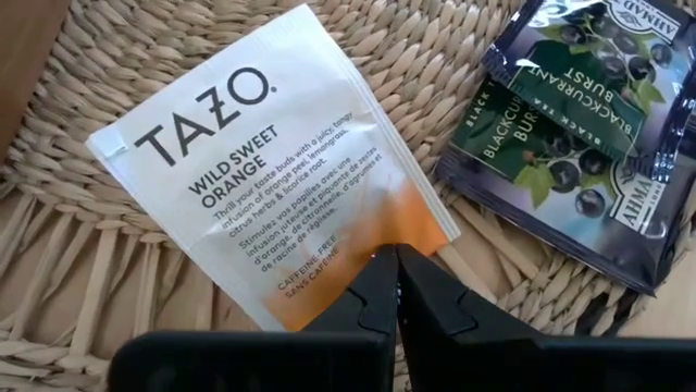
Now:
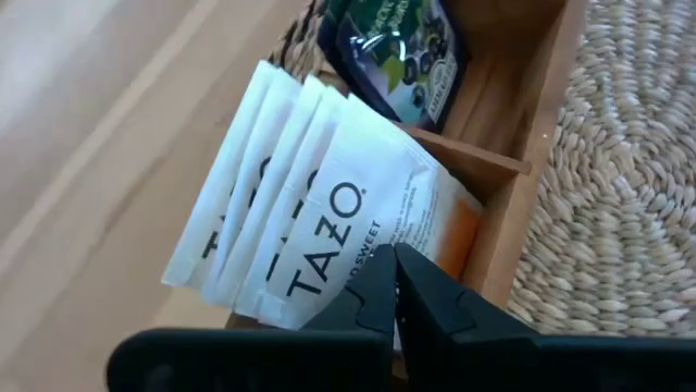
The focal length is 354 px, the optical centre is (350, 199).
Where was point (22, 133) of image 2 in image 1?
out of view
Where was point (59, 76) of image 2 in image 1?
out of view
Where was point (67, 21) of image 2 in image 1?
out of view
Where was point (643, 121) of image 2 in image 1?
out of view
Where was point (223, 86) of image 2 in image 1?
out of view
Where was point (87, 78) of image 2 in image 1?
out of view
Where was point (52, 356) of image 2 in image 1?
out of view
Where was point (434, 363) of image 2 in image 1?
on the gripper
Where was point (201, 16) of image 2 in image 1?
out of view
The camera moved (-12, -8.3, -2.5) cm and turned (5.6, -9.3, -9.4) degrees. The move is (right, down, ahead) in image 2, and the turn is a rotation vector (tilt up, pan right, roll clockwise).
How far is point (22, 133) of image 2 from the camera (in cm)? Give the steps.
Same point in image 1: out of view, so can't triangulate
Depth by eye ~ 19.2 cm
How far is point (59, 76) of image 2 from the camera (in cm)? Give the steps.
Same point in image 1: out of view, so can't triangulate
Depth by eye ~ 20.2 cm
